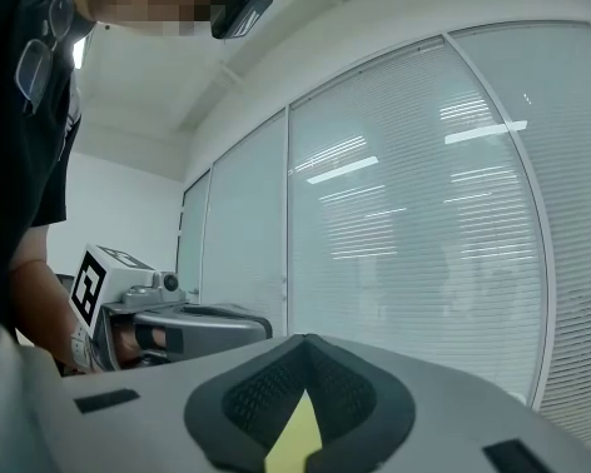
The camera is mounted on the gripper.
**Which sits in front relative to the camera, the spot at pixel (281, 93) or the spot at pixel (443, 158)?**
The spot at pixel (443, 158) sits closer.

**Could you estimate how far the spot at pixel (272, 230) is from the camera?**
Its depth is about 1.13 metres.

**depth of the spot at pixel (207, 169)**
2.01 metres or so.

**How far does the spot at pixel (422, 255) lie from the point of view of this shot?**
It's 0.61 metres away.

